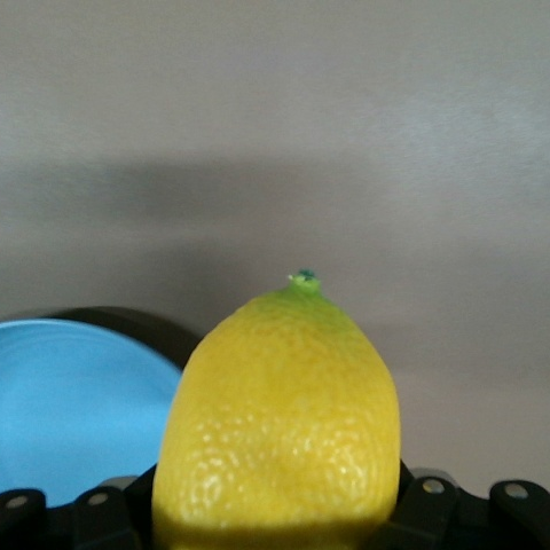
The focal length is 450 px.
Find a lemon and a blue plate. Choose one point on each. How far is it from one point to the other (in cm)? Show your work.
Lemon: pixel (281, 447), depth: about 8.9 cm
Blue plate: pixel (59, 403), depth: about 25.8 cm
Offset across the image: about 14.9 cm
Depth offset = 25.8 - 8.9 = 16.9 cm
Total distance = sqrt(offset across the image^2 + depth offset^2) = sqrt(14.9^2 + 16.9^2) = 22.5 cm
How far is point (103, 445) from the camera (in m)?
0.262
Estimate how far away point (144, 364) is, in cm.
24.5
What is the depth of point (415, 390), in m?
0.263
